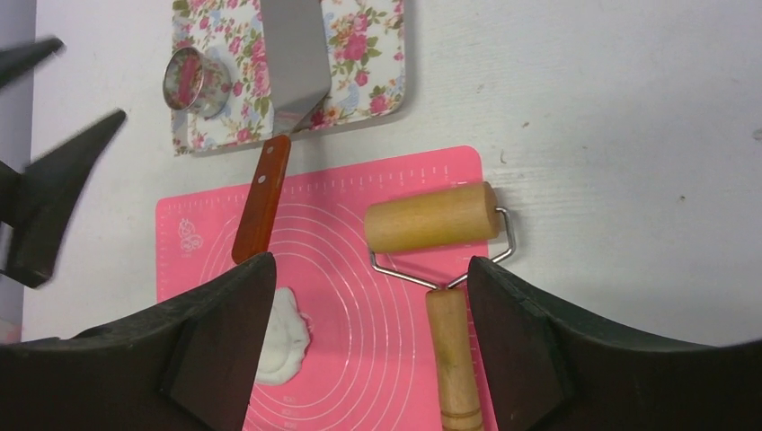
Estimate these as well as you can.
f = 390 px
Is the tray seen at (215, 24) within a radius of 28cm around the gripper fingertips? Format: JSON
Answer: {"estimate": false}
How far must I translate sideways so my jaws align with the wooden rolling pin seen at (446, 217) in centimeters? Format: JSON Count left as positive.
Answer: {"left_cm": -4.9}
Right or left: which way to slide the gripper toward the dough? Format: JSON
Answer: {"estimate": "left"}
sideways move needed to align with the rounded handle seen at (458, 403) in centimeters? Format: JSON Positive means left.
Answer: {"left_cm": -5.8}
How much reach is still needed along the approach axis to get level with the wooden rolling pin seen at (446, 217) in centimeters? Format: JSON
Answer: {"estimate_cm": 8.7}
